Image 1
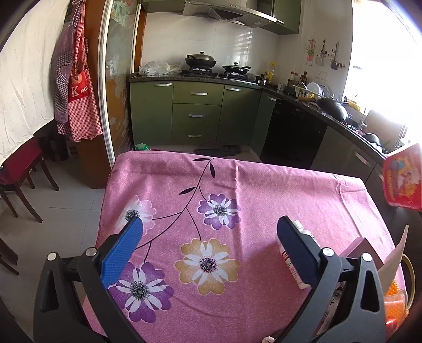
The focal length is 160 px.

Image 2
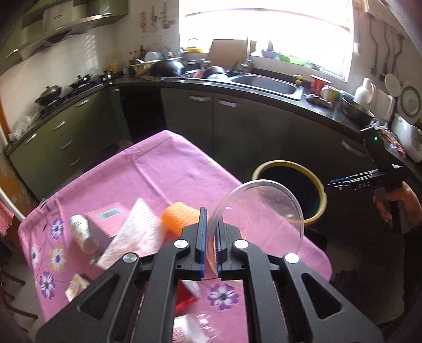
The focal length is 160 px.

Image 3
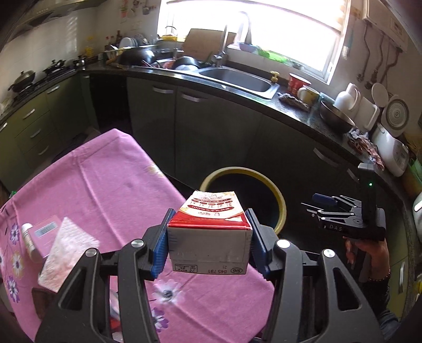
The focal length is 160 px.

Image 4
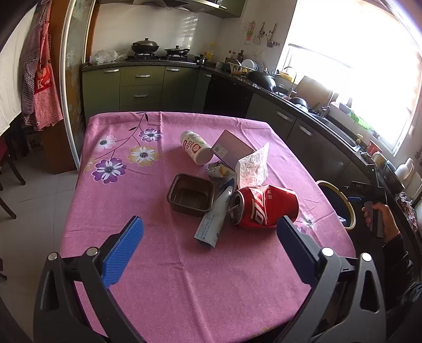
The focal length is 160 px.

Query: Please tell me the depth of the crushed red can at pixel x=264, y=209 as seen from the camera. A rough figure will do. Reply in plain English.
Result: From the lens, the crushed red can at pixel x=264, y=209 is about 23 centimeters away.
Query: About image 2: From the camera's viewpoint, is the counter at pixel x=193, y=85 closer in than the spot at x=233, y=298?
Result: No
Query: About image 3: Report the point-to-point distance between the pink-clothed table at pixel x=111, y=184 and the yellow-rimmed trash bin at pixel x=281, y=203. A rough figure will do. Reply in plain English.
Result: A string stretched from the pink-clothed table at pixel x=111, y=184 to the yellow-rimmed trash bin at pixel x=281, y=203 would measure 42 centimeters.
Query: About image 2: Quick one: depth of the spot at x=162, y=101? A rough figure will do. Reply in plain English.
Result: From where the picture was taken, the spot at x=162, y=101 is about 95 centimeters away.
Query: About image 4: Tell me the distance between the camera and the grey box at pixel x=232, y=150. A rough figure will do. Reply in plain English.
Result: The range from the camera to the grey box at pixel x=232, y=150 is 30 centimeters.
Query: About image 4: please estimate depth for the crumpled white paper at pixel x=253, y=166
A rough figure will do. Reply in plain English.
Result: The crumpled white paper at pixel x=253, y=166 has a depth from the camera of 29 centimeters.
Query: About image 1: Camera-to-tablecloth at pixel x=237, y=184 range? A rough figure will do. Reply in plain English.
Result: In camera coordinates, the tablecloth at pixel x=237, y=184 has a depth of 27 centimeters.
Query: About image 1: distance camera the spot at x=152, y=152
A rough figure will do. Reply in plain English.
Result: Measured from the camera, the spot at x=152, y=152 is 29 centimeters away.
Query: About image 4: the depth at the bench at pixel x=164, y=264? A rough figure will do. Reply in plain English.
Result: The bench at pixel x=164, y=264 has a depth from the camera of 18 centimeters.
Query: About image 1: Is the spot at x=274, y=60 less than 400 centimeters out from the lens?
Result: Yes
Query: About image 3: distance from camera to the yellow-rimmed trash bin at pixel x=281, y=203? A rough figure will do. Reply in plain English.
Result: The yellow-rimmed trash bin at pixel x=281, y=203 is at a depth of 40 centimeters.
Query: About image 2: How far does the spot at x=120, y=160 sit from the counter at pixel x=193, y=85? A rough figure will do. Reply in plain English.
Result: The Euclidean distance from the counter at pixel x=193, y=85 to the spot at x=120, y=160 measures 58 centimeters.
